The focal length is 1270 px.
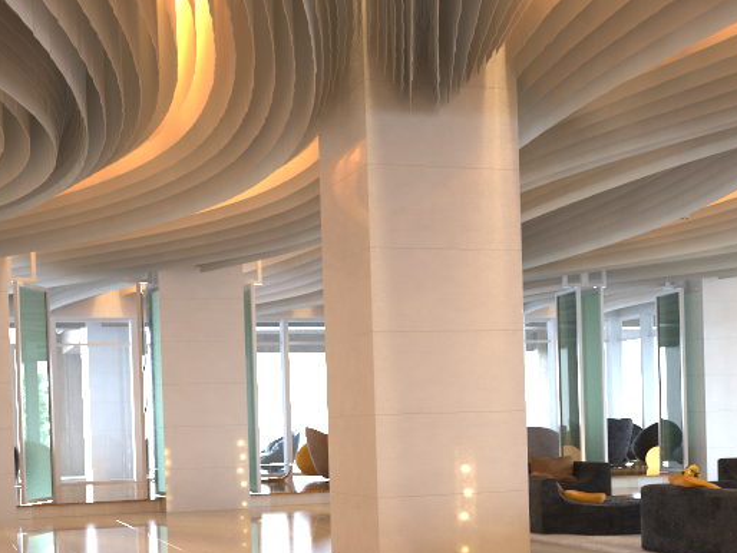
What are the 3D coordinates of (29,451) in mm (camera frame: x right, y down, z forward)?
(-4902, 2537, 18360)

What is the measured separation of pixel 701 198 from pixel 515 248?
5135 millimetres

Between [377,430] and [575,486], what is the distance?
785cm

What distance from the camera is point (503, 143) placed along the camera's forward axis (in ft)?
33.0

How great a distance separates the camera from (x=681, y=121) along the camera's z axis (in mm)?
10599

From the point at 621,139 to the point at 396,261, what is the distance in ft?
9.25

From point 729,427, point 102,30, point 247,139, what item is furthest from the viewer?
point 729,427

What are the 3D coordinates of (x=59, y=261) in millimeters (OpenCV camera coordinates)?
(-4613, -201, 19363)

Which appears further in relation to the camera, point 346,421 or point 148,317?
point 148,317

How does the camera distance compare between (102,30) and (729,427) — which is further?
(729,427)

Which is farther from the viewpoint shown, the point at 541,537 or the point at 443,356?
the point at 541,537

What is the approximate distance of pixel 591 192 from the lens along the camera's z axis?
528 inches

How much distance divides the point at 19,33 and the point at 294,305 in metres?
16.1

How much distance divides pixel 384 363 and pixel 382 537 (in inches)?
51.7

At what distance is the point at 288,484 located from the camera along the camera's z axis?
21818mm

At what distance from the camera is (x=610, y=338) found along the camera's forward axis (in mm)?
29513

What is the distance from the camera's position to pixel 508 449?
9.78 meters

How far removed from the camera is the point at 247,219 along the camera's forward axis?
16165mm

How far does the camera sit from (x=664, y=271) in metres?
21.1

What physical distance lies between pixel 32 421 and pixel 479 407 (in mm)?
10561

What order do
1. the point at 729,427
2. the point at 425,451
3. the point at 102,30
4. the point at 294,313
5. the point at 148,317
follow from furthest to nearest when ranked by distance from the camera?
the point at 294,313 → the point at 729,427 → the point at 148,317 → the point at 425,451 → the point at 102,30

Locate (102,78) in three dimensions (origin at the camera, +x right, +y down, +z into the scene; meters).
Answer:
(-1.96, -1.44, 9.76)

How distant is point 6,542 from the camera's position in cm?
1403
